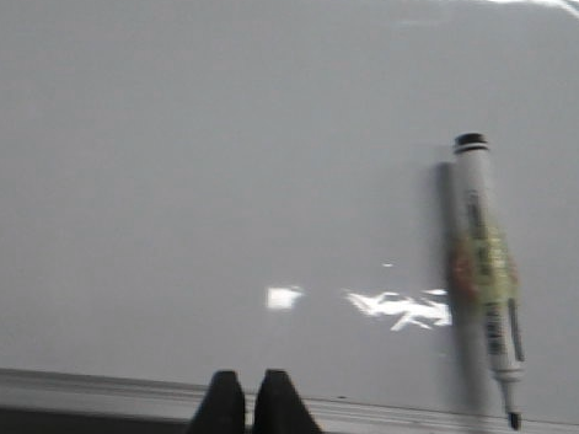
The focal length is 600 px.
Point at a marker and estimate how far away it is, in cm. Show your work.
Position in the image: (486, 276)
Edges: (455, 140), (519, 427)
Size in pixels = sqrt((519 - 455)^2 + (427 - 140)^2) = 294 px
Physical size ≈ 14.2 cm
Distance from the camera = focal length * physical size / size in pixels = 600 * 14.2 / 294 = 29.0 cm
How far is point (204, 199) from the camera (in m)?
0.306
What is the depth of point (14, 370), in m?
0.294
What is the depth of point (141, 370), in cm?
29.7
